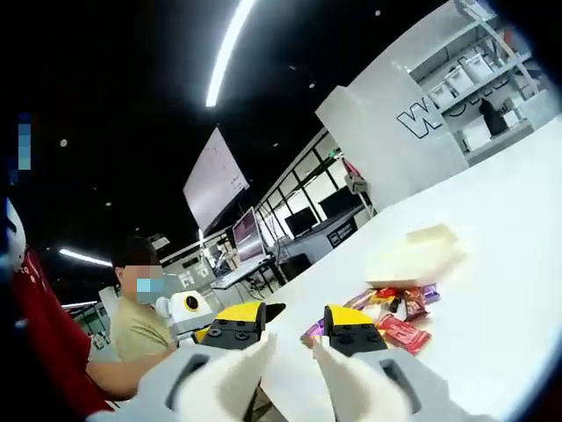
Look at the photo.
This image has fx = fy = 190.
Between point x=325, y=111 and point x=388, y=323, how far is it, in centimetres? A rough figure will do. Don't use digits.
Three hundred twenty-eight centimetres.
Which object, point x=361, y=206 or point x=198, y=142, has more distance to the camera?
Point x=361, y=206.
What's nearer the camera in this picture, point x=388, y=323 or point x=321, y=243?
Point x=388, y=323.
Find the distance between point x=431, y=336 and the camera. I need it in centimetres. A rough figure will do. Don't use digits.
Fourteen centimetres.
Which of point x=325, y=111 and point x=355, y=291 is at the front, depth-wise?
Point x=355, y=291.
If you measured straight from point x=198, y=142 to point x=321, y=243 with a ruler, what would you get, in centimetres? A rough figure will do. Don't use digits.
Two hundred thirty-two centimetres.
